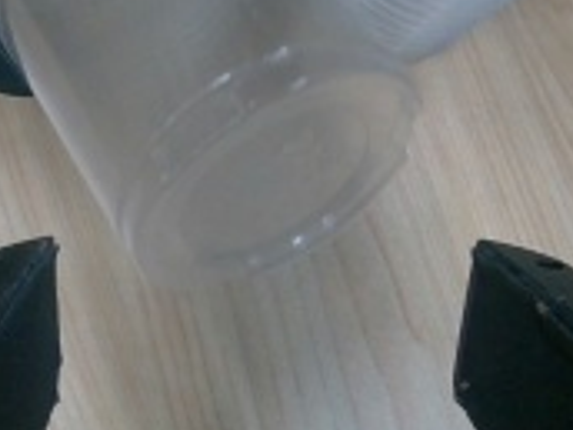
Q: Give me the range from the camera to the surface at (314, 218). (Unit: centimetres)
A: 12.7 centimeters
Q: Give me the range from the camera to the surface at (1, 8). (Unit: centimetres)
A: 12.7 centimeters
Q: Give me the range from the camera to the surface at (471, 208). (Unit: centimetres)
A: 25.1 centimeters
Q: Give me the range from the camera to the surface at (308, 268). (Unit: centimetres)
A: 22.9 centimeters
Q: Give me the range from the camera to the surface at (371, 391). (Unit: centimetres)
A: 23.0 centimeters
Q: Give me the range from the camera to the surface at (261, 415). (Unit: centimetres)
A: 21.7 centimeters
